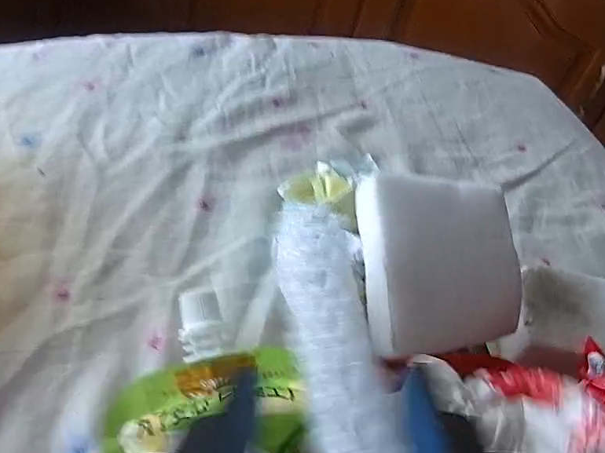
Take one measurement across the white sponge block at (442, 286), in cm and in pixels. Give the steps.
Actual span ≈ 5.9 cm
Edge pixels: (431, 177), (449, 349)
Span in pixels = √((449 - 431)² + (349 - 177)²) = 173 px
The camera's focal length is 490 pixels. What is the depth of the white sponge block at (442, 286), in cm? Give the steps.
Distance from the camera = focal length × actual span / span in pixels = 490 × 5.9 / 173 = 16.7 cm
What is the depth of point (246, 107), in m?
0.288
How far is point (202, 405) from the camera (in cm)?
16.2
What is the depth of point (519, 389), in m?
0.121
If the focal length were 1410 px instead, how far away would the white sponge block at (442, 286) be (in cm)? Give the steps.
Distance from the camera = focal length × actual span / span in pixels = 1410 × 5.9 / 173 = 48.1 cm
